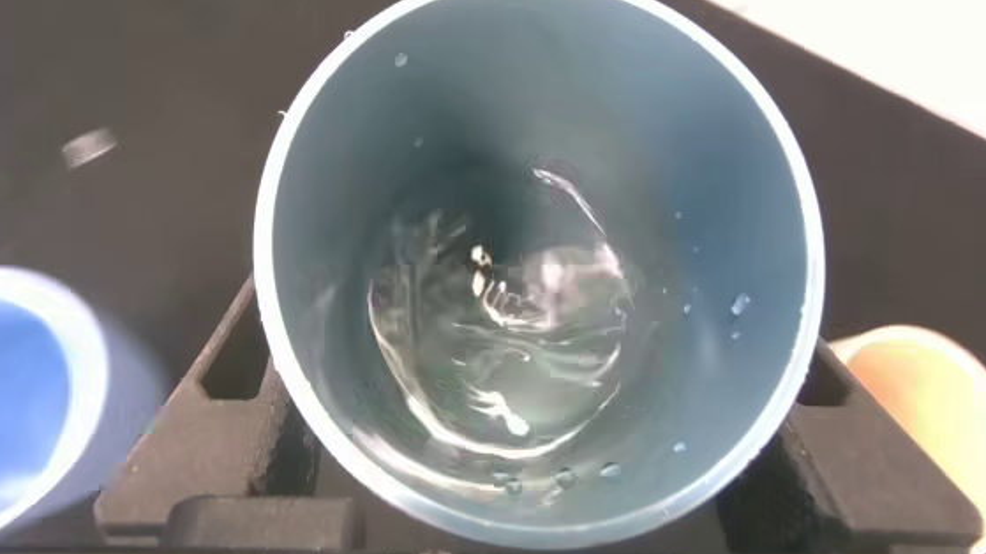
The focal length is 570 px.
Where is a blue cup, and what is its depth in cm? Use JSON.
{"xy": [32, 385], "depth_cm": 23.5}
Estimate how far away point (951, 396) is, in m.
0.219
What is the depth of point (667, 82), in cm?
8.4
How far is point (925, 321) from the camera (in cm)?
34.9
